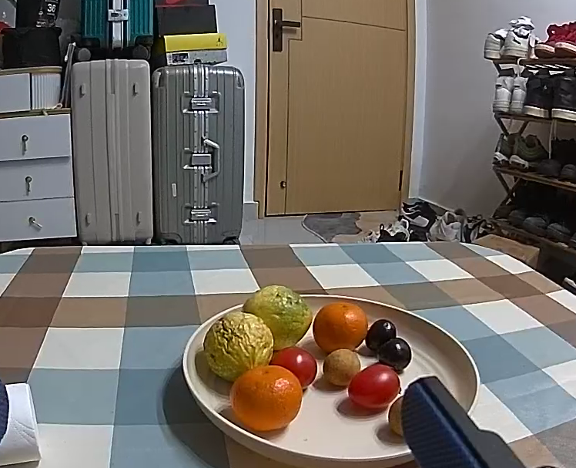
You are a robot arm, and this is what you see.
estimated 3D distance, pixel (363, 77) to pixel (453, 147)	2.4ft.
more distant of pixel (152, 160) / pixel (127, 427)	Pixel (152, 160).
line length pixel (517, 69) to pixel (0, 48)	7.7ft.
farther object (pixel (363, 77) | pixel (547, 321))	Pixel (363, 77).
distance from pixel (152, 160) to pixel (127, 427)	5.9ft.
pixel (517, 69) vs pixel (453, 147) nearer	Pixel (517, 69).
